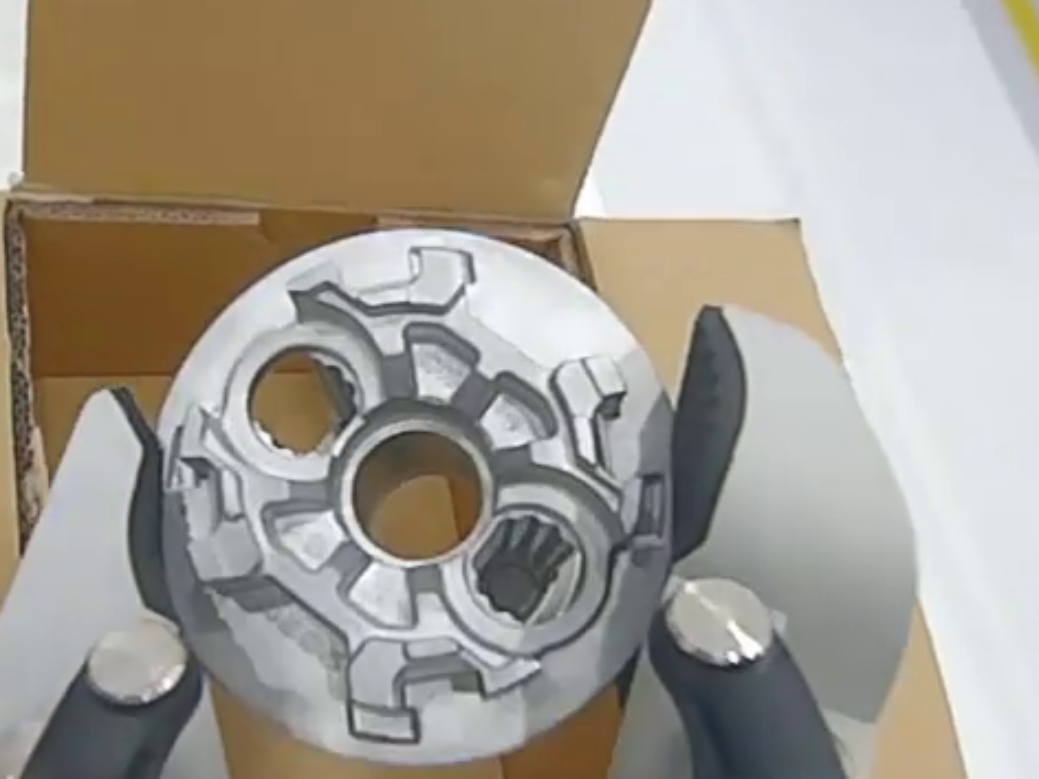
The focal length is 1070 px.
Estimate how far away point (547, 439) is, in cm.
12.4
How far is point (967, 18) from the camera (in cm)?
207.7
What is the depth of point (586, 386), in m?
0.126
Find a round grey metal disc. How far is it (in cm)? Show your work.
Pixel: (474, 350)
Edge pixels: (416, 229), (416, 762)
Apparent size = 762 - 229 = 533 px
Actual size ≈ 6.1 cm
Distance = focal length · actual size / apparent size = 1070 · 6.1 / 533 = 12.2 cm
